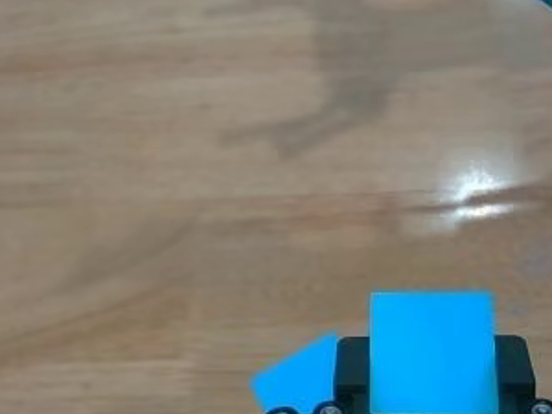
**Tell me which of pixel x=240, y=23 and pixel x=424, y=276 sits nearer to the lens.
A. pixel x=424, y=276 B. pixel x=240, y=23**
A. pixel x=424, y=276

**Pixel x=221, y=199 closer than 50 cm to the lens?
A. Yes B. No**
A. Yes

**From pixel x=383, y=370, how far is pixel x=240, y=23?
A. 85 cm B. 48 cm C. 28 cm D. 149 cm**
C. 28 cm

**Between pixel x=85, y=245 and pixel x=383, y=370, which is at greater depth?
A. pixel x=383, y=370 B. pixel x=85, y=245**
B. pixel x=85, y=245

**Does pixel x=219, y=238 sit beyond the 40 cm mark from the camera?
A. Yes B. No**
B. No

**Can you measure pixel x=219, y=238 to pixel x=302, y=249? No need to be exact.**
4 cm

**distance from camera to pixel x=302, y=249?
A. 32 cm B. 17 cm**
A. 32 cm

